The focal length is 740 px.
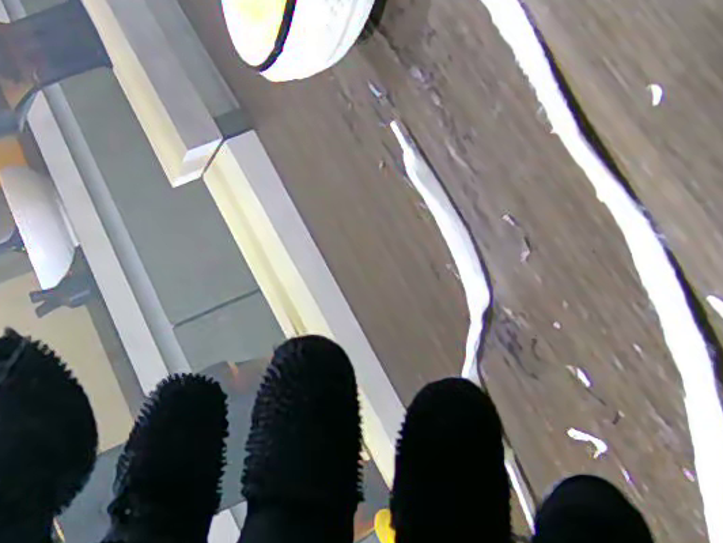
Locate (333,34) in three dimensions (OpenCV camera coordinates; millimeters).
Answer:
(-12, -87, 289)

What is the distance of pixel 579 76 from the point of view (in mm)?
199

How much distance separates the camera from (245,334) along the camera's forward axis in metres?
0.525

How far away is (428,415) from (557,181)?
0.127m

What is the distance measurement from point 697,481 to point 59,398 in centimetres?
20.1

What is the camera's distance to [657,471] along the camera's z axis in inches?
9.44

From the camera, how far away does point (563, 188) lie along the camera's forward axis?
8.95 inches

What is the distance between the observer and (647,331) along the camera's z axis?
0.216 meters

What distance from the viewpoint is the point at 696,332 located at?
193mm

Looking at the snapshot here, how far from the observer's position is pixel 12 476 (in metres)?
0.064

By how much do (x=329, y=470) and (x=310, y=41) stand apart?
21.6cm

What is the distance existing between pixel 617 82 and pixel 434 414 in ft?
0.349

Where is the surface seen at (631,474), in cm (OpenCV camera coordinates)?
(8.8, 6.8, 25.5)

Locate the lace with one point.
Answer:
(635, 236)

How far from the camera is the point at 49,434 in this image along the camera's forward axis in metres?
0.071
